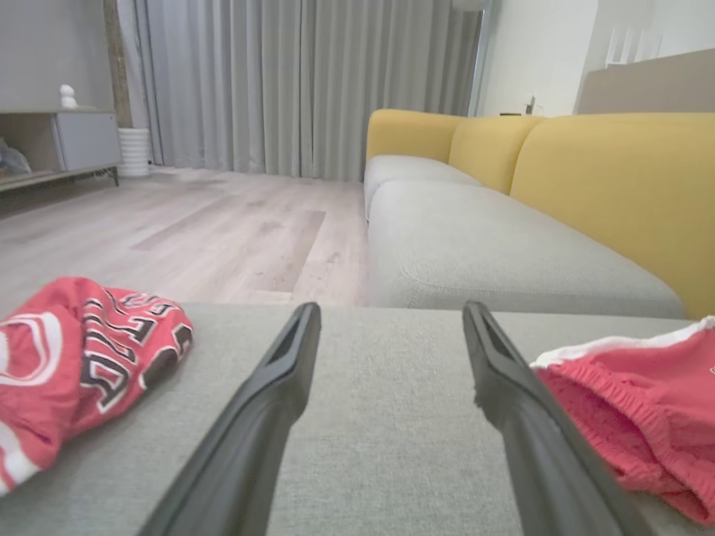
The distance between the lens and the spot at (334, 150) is 12 feet.
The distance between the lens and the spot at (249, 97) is 11 feet.
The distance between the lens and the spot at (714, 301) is 2 feet.
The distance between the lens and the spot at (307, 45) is 11 feet.
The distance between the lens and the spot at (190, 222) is 6 feet.
